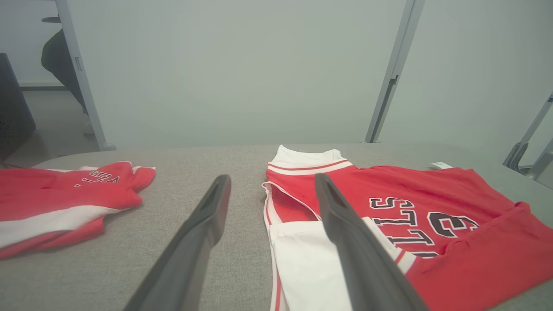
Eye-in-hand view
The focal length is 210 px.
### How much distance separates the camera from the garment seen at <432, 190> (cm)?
32.9 cm.

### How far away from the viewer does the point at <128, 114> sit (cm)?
It's 65.7 cm away.

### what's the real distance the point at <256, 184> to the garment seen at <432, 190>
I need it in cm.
I get 27.5 cm.

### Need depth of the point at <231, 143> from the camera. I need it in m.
Approximately 0.774 m.

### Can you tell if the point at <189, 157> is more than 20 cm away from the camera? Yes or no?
Yes.

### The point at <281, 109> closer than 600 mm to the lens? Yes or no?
No.

